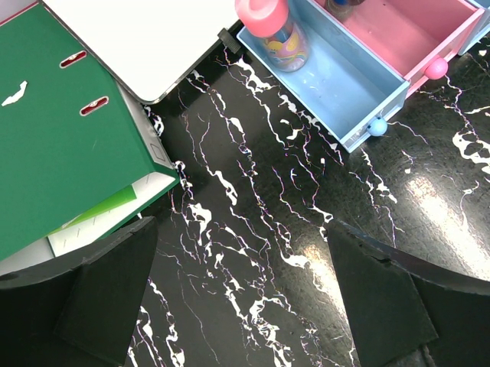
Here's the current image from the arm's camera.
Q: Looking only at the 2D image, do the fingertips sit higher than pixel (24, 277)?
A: Yes.
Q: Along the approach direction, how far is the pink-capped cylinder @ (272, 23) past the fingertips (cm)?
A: In the gripper's forward direction, the gap from the tips to the pink-capped cylinder @ (272, 23) measures 19.6cm.
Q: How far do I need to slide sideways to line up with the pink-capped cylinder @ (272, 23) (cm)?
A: The lateral offset of the pink-capped cylinder @ (272, 23) from the gripper fingertips is 2.3cm to the right.
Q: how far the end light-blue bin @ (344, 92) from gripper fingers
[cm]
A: Straight-line range from the fingertips to the end light-blue bin @ (344, 92): 25.6cm.
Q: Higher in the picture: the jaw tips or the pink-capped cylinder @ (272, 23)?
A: The pink-capped cylinder @ (272, 23) is higher in the picture.
